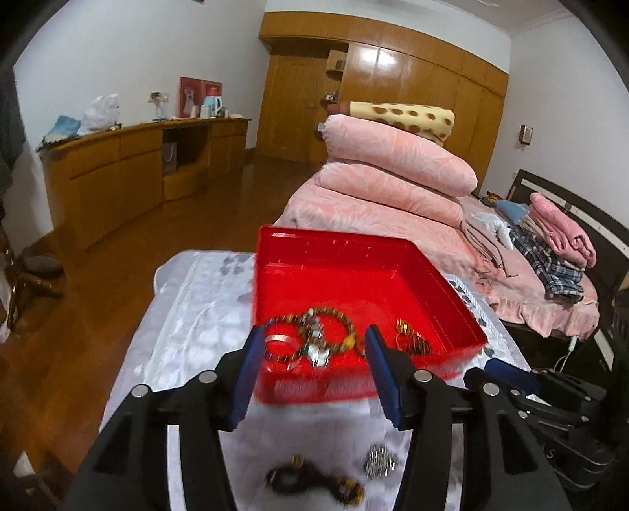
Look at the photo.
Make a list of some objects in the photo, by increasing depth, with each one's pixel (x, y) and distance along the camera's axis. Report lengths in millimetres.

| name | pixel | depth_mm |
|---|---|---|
| gold jewelry | [419, 345] | 262 |
| red plastic box | [379, 281] | 389 |
| pink rolled quilt | [421, 161] | 765 |
| pink folded blanket | [357, 180] | 853 |
| white plastic bag | [497, 227] | 896 |
| wooden cabinet | [141, 176] | 1163 |

